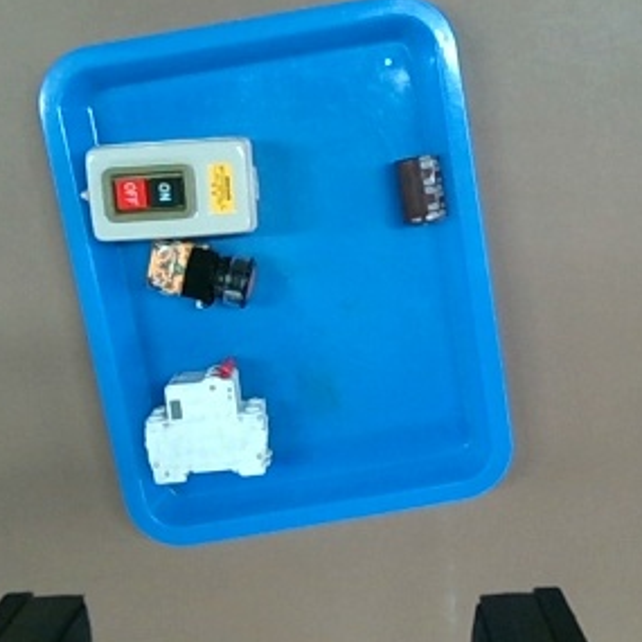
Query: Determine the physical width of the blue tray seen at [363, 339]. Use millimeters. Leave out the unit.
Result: 261
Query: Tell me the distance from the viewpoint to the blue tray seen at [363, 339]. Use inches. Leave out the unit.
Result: 23.7
